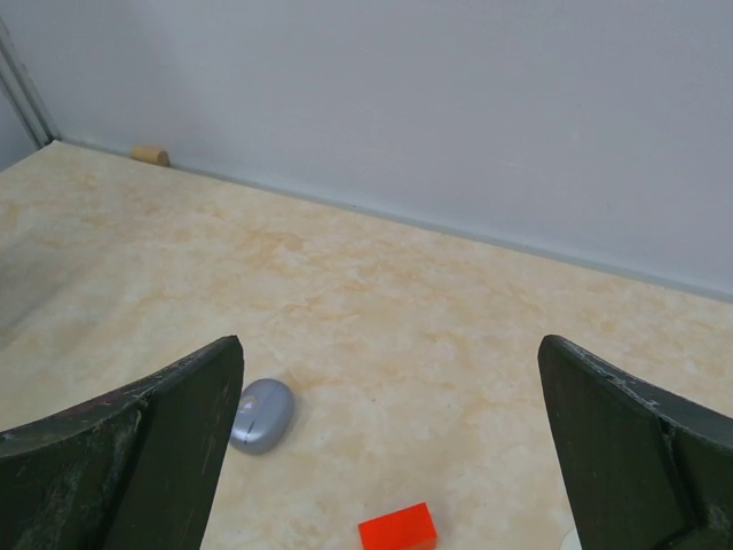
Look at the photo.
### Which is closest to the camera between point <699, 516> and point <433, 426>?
point <699, 516>

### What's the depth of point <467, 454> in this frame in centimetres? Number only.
39.6

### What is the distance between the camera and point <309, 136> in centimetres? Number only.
63.4

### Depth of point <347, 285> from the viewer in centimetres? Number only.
54.2

